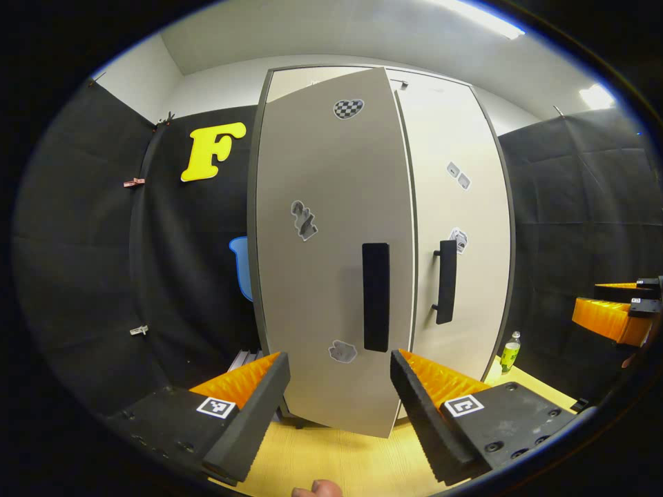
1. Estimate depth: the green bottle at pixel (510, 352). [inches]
Around 18.8 inches.
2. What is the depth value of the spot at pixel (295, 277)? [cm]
34.0 centimeters from the camera.
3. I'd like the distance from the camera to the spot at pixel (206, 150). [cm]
I'd estimate 80.5 centimeters.
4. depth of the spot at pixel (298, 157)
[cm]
It's about 32.7 centimeters away.
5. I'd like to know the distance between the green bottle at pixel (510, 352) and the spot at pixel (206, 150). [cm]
roughly 152.6 centimeters
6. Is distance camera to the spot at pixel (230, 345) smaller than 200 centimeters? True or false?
true
